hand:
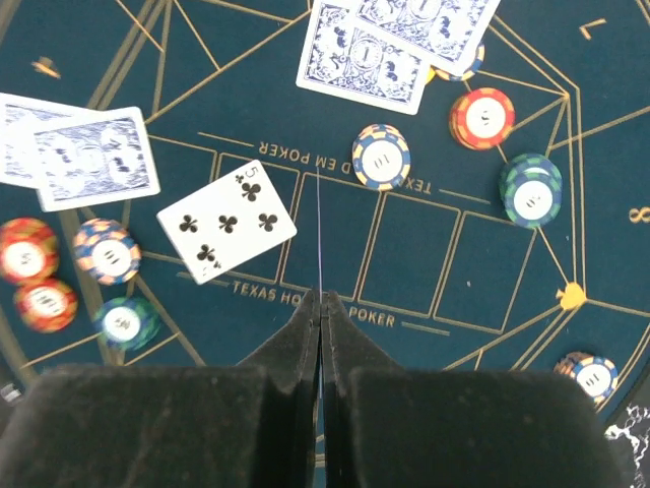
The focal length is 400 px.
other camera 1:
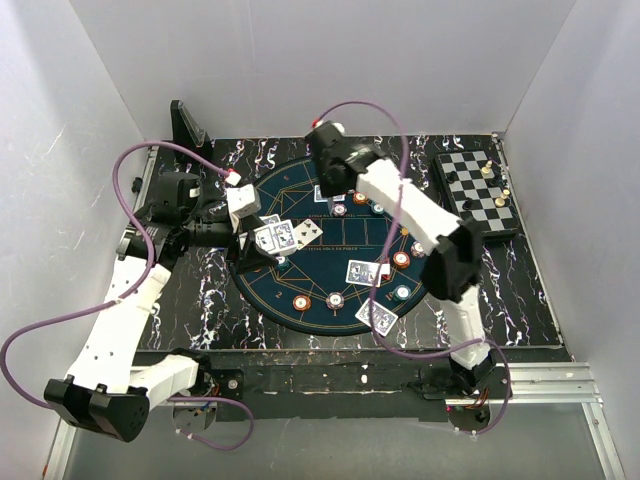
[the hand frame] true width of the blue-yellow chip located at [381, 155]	41 mm
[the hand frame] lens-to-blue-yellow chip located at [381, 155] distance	278 mm
